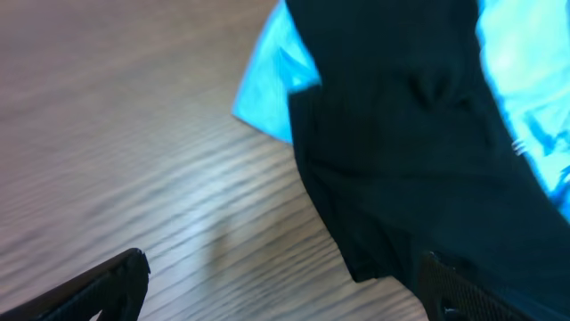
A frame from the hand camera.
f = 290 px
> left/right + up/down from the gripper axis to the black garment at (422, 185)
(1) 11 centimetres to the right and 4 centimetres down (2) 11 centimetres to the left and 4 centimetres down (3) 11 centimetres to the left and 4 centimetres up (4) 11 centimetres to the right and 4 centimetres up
(1) 11 centimetres to the right and 4 centimetres down
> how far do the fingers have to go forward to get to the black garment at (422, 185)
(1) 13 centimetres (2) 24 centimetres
(1) 13 centimetres
